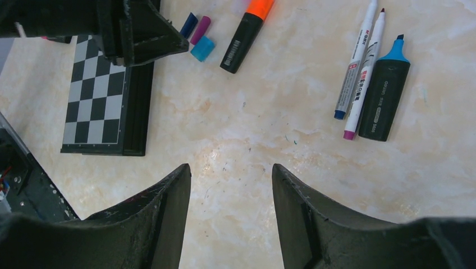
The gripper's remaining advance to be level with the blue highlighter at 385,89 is 9.2 cm.
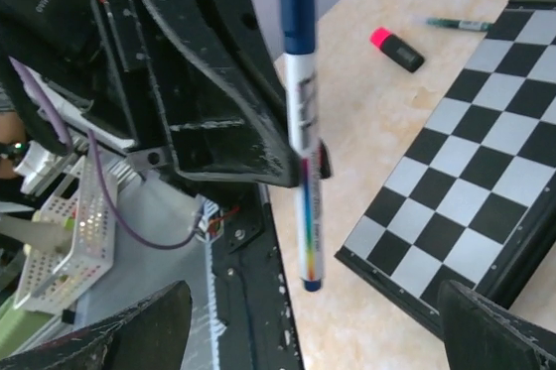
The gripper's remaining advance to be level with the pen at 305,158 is 3.9 cm.
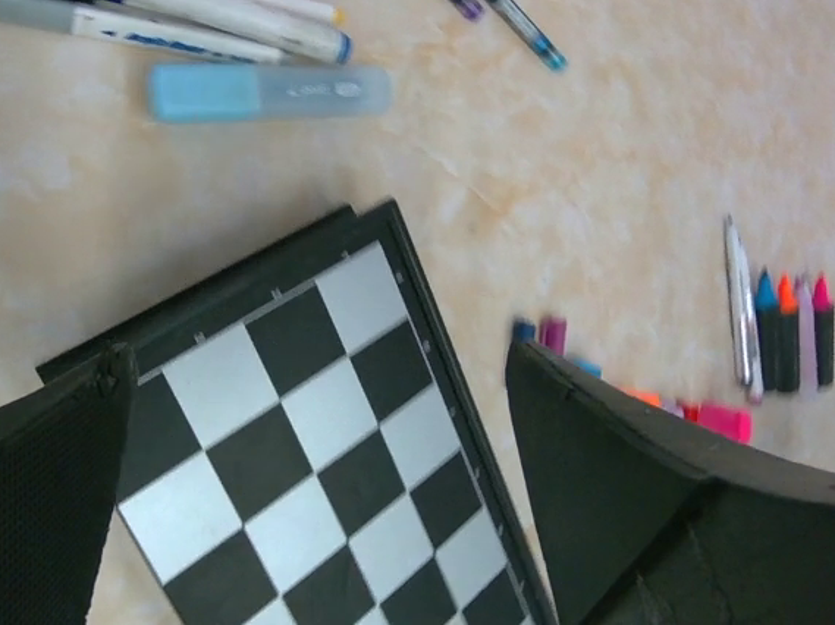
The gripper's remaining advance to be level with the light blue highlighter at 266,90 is 15.4 cm.
